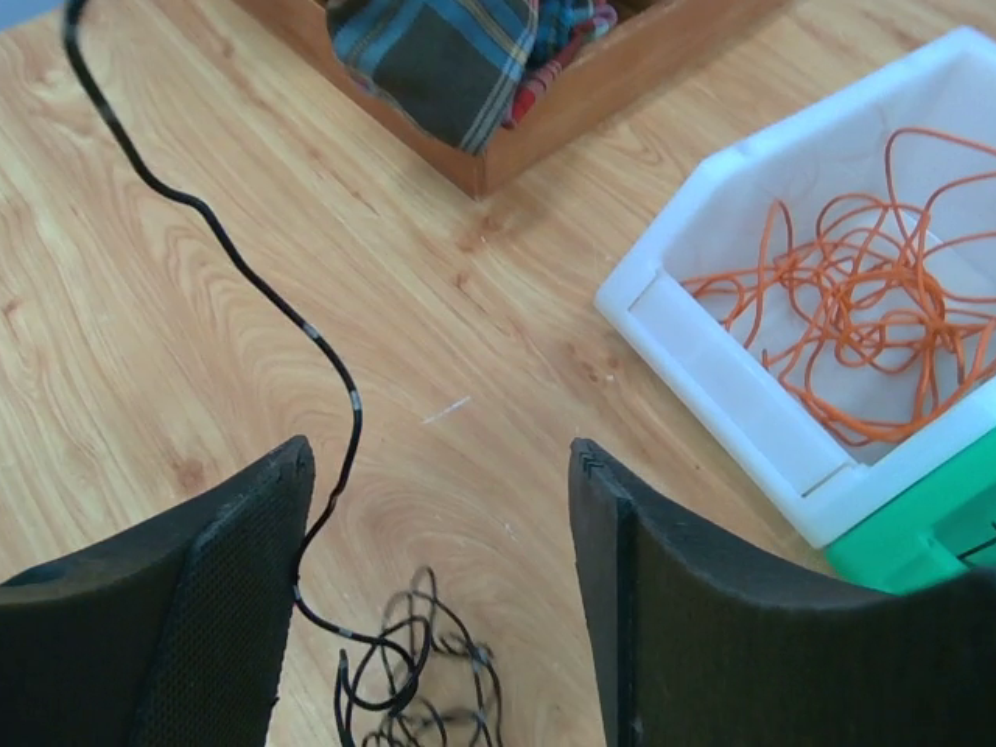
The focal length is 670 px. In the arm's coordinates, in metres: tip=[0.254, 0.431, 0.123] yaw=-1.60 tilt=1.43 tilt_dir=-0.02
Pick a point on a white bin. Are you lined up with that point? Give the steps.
White bin: at (962, 89)
Going straight down, the gripper lands at: (457, 585)
Error right in the picture ≈ 0.203 m
Error up in the picture ≈ 0.176 m
Picture right, in the arm's axes = (cos(yaw), sin(yaw)) = (cos(-1.60), sin(-1.60)) = (-0.029, -1.000)
Picture up, in the arm's axes = (-sin(yaw), cos(yaw)) = (1.000, -0.029)
Move = error right × picture right + error up × picture up = 0.203 × (-0.029, -1.000) + 0.176 × (1.000, -0.029) = (0.170, -0.208) m
Target = tip + move = (0.254, 0.431) + (0.170, -0.208) = (0.424, 0.223) m
Distance to move = √(0.170² + (-0.208)²) = 0.269 m
Lined up (within 0.02 m)? 0.269 ≥ 0.02, so no
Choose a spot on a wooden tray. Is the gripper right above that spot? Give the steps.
Wooden tray: at (665, 35)
Going straight down, the gripper lands at: (457, 585)
Error right in the picture ≈ 0.104 m
Error up in the picture ≈ 0.267 m
Picture right, in the arm's axes = (cos(yaw), sin(yaw)) = (cos(-1.60), sin(-1.60)) = (-0.029, -1.000)
Picture up, in the arm's axes = (-sin(yaw), cos(yaw)) = (1.000, -0.029)
Move = error right × picture right + error up × picture up = 0.104 × (-0.029, -1.000) + 0.267 × (1.000, -0.029) = (0.264, -0.112) m
Target = tip + move = (0.254, 0.431) + (0.264, -0.112) = (0.518, 0.319) m
Distance to move = √(0.264² + (-0.112)²) = 0.287 m
Lined up (within 0.02 m)? 0.287 ≥ 0.02, so no
